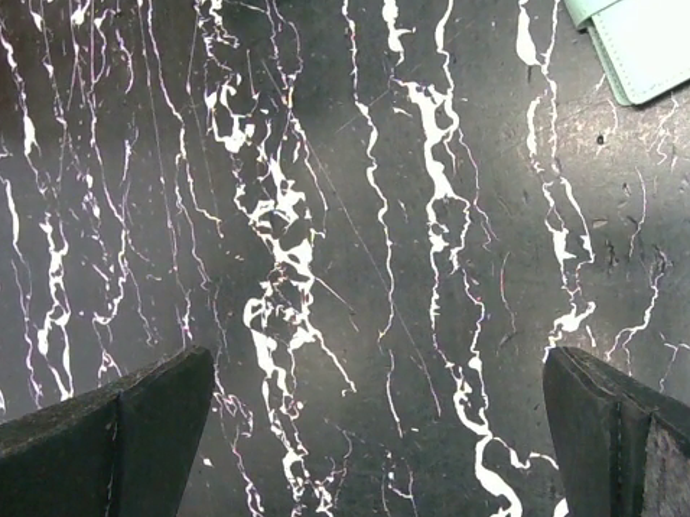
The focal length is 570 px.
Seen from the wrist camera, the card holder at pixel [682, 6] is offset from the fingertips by 123 mm to the right.
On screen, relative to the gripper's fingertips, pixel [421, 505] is lower.
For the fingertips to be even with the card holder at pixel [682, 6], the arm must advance 152 mm.
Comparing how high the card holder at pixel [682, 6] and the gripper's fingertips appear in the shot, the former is higher.
